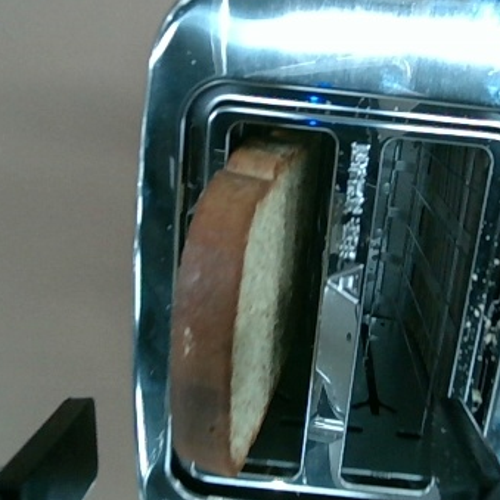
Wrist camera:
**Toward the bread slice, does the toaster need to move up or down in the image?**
down

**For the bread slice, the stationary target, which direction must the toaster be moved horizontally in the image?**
left

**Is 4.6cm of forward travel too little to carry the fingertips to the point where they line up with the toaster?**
no

